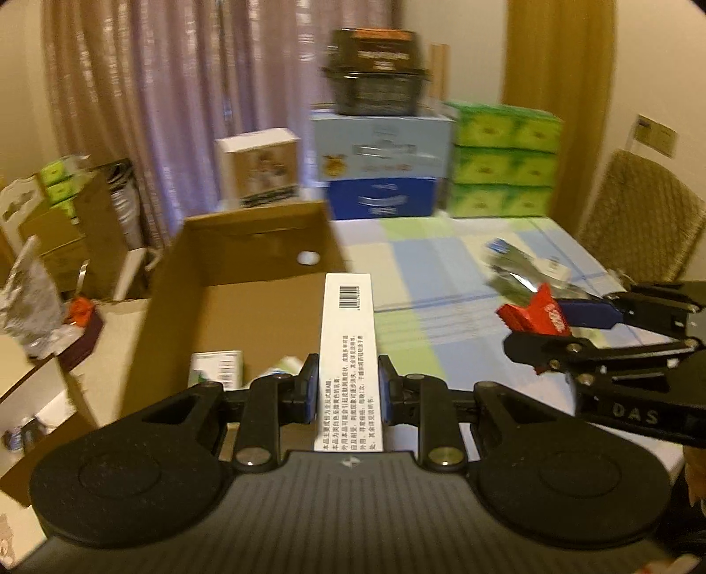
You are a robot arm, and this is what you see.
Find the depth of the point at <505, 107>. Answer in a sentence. The distance from the camera to the point at <505, 107> is 58 cm.
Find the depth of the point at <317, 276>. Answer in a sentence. The distance from the camera to the point at <317, 276> is 53 cm.
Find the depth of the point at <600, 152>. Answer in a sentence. The distance from the camera to the point at <600, 152> is 88 cm.
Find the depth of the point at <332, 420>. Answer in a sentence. The distance from the camera to the point at <332, 420> is 12 cm.
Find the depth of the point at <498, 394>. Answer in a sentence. The distance from the camera to the point at <498, 394> is 9 cm.
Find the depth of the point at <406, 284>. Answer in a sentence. The distance from the camera to the point at <406, 284> is 53 cm.
